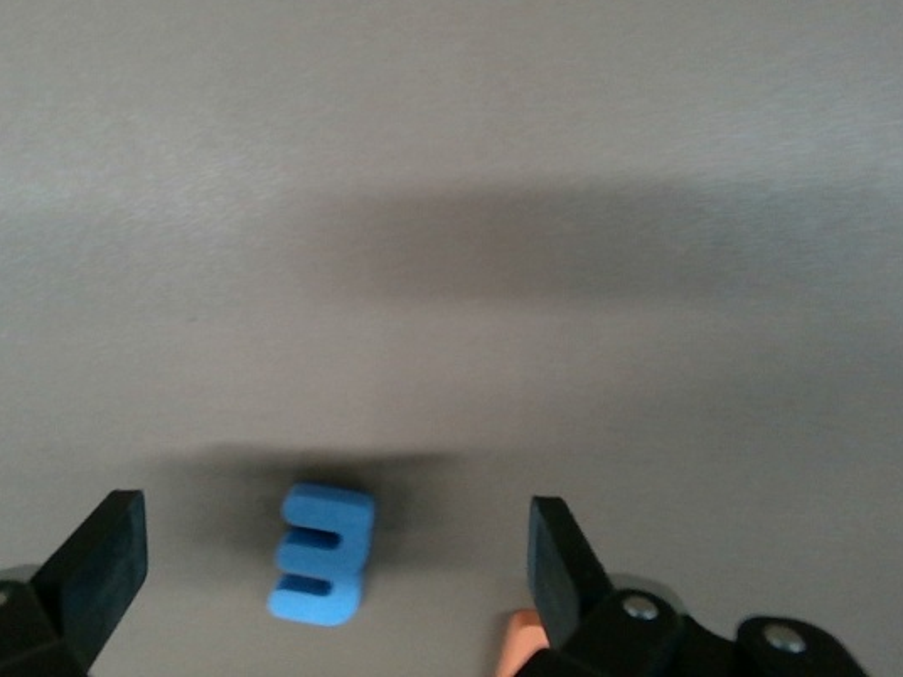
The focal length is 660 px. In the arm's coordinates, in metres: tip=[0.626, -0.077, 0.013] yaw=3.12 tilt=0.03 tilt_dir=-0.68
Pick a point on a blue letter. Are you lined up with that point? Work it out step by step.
Blue letter: at (324, 553)
Going straight down, the gripper lands at: (342, 509)
Gap right in the picture ≈ -0.005 m
Gap up in the picture ≈ -0.013 m
Picture right, in the arm's axes = (cos(yaw), sin(yaw)) = (cos(3.12), sin(3.12)) = (-1.000, 0.022)
Picture up, in the arm's axes = (-sin(yaw), cos(yaw)) = (-0.022, -1.000)
Move = gap right × picture right + gap up × picture up = -0.005 × (-1.000, 0.022) + (-0.013) × (-0.022, -1.000) = (0.005, 0.013) m
New position = tip + move = (0.626, -0.077) + (0.005, 0.013) = (0.631, -0.064) m
Distance to move = √(0.005² + 0.013²) = 0.014 m
Lined up (within 0.02 m)? 0.014 < 0.02, so yes
